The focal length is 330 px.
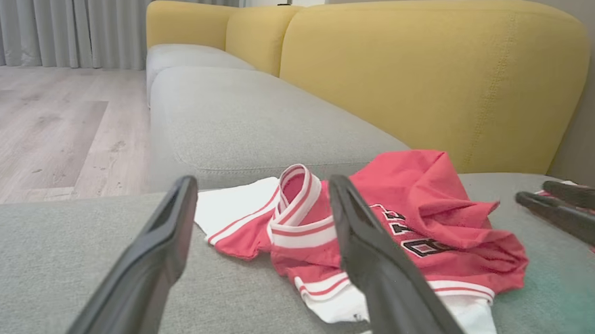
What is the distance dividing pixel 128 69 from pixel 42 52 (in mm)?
781

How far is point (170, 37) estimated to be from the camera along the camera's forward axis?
2520mm

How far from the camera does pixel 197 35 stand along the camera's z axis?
2.556 m

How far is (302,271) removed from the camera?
259 millimetres

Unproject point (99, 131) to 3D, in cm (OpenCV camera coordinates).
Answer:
(-97.6, -17.6, 153.1)

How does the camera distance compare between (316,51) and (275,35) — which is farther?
(275,35)

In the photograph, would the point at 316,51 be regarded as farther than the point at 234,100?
Yes

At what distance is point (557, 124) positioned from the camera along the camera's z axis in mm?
788

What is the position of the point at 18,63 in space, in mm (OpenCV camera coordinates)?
(-2613, -974, 2767)

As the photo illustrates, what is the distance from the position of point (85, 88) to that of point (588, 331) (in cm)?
279.1

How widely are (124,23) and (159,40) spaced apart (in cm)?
88.4

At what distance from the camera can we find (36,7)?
2.666 metres

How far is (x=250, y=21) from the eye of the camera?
6.551 ft

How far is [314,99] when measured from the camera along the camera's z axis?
1107 millimetres

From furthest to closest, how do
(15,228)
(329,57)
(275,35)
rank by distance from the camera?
(275,35) > (329,57) > (15,228)

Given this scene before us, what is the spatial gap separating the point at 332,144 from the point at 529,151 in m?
0.459

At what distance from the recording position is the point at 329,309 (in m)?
0.233
